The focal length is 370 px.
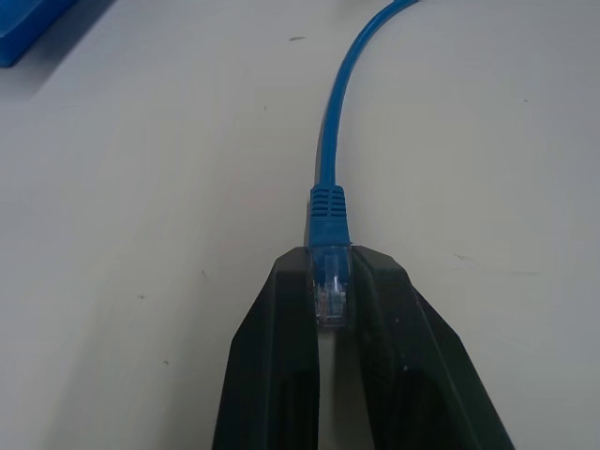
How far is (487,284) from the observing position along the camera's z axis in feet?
0.325

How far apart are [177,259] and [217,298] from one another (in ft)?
0.057

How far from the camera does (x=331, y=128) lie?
0.393ft

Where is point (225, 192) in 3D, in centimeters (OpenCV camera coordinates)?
(-2.3, -1.1, 11.5)

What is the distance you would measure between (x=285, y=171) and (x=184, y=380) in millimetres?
67

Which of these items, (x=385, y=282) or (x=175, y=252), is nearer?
(x=385, y=282)

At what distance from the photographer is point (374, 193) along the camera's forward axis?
0.113 metres

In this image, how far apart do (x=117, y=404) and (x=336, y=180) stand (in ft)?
0.275

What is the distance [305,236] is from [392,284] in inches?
1.52

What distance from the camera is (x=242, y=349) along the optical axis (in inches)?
2.58

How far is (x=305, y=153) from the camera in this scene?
121 millimetres

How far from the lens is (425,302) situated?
73mm

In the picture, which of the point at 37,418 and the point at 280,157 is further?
the point at 280,157

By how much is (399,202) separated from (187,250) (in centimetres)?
6.4

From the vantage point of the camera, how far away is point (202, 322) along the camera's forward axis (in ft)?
0.314

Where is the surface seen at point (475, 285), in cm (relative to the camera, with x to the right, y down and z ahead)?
(4.7, 1.6, 9.9)

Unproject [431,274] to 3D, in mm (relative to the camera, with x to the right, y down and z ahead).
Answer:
(36, 13, 100)

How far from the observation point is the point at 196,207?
0.371ft

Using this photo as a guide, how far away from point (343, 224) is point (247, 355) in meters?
0.044

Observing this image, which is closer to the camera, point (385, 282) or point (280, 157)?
point (385, 282)

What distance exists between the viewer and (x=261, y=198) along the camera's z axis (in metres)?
0.114
